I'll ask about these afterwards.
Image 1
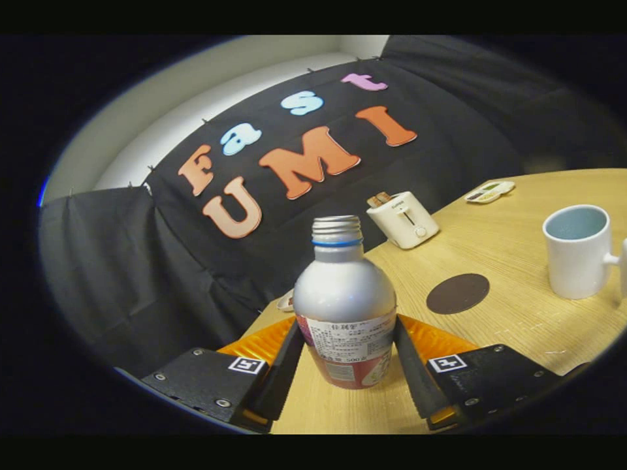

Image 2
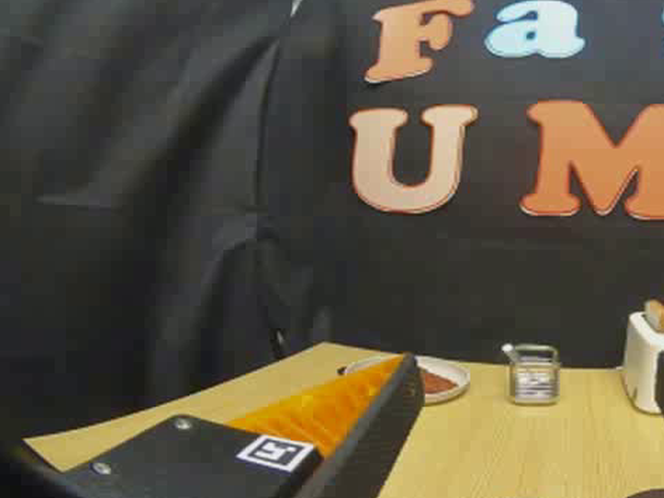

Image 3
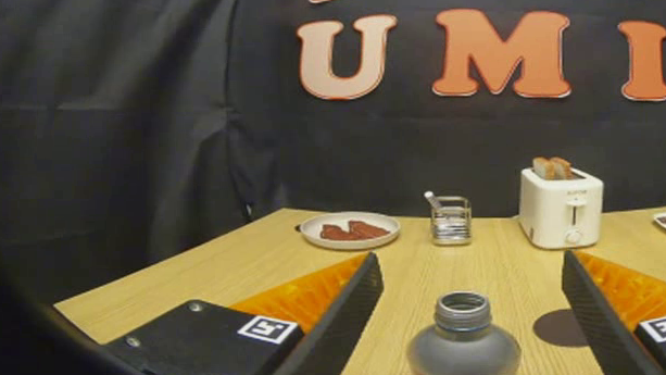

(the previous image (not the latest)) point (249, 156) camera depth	100.7 centimeters
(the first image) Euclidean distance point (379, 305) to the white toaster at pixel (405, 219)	39.3 centimeters
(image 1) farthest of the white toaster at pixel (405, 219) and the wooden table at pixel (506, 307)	the white toaster
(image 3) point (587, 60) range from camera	58.6 centimeters
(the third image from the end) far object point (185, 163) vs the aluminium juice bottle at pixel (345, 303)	point (185, 163)
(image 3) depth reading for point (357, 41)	79.8 centimeters
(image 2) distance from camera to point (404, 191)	86.2 centimeters
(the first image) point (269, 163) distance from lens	75.7 centimeters
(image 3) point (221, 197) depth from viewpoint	95.9 centimeters
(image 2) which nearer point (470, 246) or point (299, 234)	point (470, 246)
